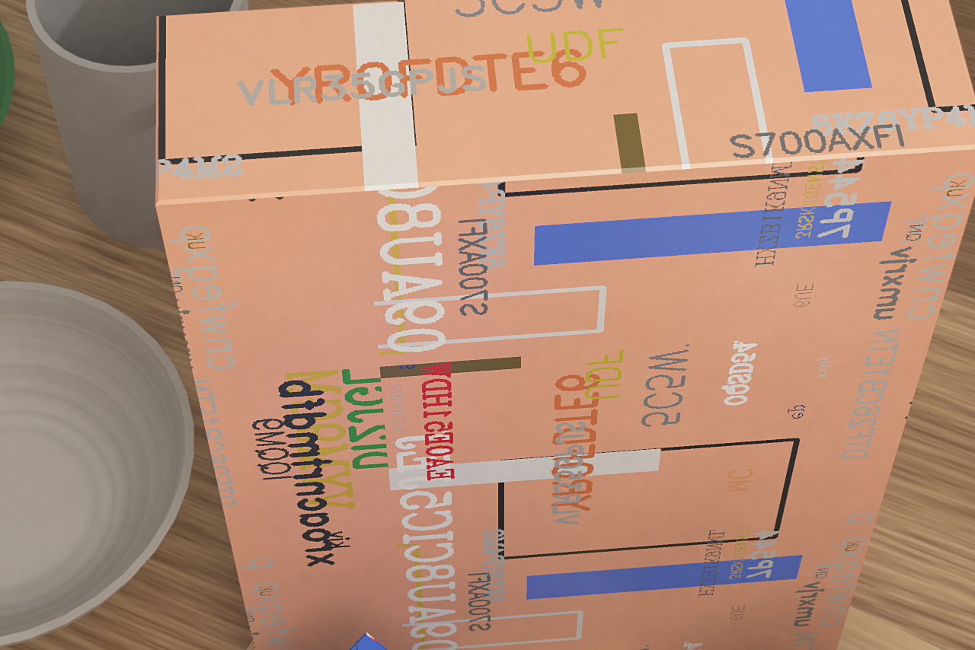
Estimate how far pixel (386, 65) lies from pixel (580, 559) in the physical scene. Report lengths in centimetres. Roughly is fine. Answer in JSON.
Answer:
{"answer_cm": 20}
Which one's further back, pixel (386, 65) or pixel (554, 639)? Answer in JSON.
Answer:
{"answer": "pixel (554, 639)"}
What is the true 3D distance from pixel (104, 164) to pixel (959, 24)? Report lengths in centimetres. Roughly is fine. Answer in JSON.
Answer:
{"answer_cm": 138}
